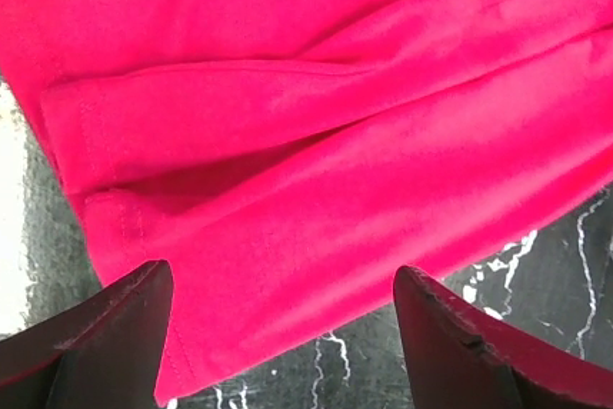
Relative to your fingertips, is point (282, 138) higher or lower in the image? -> Higher
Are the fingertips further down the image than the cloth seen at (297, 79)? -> Yes
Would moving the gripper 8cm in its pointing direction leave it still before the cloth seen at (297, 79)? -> Yes
